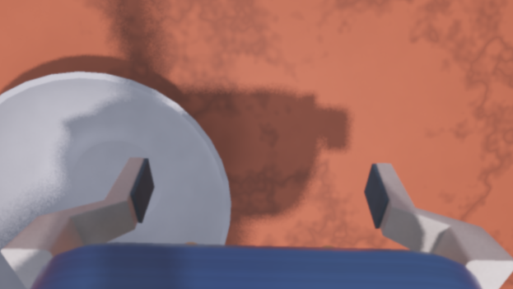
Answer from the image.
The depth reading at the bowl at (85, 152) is 0.233 m.
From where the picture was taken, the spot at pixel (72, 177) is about 0.235 m away.
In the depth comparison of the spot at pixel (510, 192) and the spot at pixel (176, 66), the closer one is the spot at pixel (176, 66).
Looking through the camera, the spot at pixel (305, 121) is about 0.248 m away.
